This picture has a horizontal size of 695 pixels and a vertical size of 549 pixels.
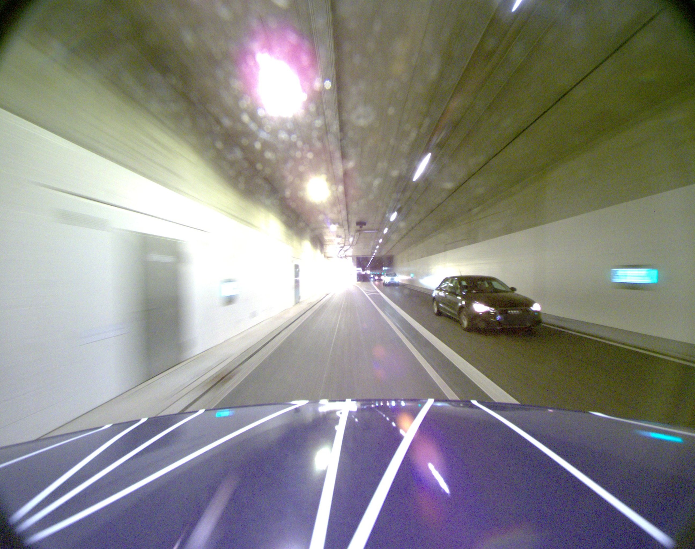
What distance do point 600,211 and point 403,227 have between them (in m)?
11.9

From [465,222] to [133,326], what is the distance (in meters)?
15.4

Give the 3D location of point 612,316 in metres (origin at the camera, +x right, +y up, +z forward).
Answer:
(6.49, -0.96, 6.01)

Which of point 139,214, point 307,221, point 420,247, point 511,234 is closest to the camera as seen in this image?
point 139,214

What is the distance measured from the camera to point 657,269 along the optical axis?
5099 mm

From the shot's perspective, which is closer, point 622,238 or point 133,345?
point 133,345

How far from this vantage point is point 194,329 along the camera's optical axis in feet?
15.6

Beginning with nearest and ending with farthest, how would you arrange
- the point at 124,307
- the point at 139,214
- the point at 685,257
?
the point at 124,307
the point at 139,214
the point at 685,257

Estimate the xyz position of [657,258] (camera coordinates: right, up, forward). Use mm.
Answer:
(6439, 387, 5093)

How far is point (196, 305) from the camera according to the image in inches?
190

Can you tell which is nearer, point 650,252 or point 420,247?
point 650,252

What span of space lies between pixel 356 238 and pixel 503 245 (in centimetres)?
1315

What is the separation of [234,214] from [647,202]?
953cm

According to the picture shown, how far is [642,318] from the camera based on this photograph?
17.6 ft

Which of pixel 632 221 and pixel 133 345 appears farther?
pixel 632 221

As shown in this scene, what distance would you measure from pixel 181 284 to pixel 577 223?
394 inches

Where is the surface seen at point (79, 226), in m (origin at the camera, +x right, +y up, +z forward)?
(-3.05, 0.57, 2.77)

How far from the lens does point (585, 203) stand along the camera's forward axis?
6.70 metres

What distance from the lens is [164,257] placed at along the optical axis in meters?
3.97

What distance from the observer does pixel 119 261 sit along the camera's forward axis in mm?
3203

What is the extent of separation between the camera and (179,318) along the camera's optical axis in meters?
4.32

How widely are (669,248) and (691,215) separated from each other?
67cm

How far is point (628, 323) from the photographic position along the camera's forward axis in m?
5.65
